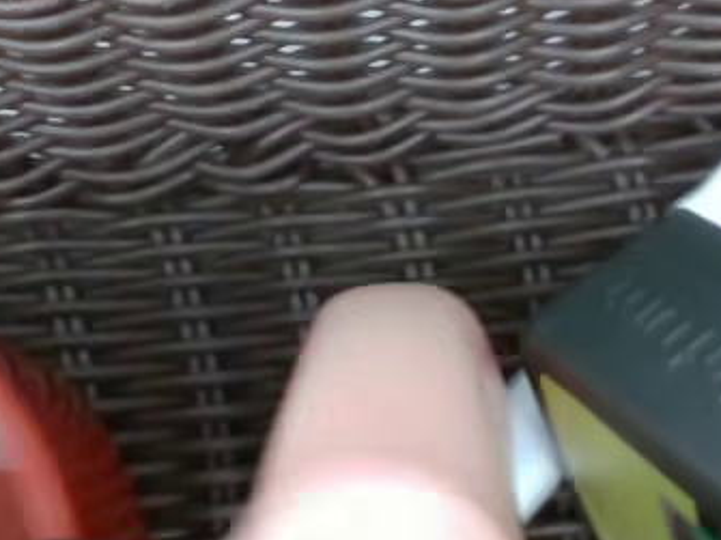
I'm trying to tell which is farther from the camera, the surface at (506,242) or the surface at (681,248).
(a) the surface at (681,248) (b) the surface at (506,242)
b
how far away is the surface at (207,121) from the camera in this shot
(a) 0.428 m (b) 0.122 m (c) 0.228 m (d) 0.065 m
c
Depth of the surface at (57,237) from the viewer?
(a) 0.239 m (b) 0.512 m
a
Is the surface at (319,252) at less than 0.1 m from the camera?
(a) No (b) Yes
a
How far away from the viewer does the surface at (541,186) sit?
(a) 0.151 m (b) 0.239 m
b
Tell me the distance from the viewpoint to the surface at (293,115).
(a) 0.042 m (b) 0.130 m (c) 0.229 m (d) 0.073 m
c
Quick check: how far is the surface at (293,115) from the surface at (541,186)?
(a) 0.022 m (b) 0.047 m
b
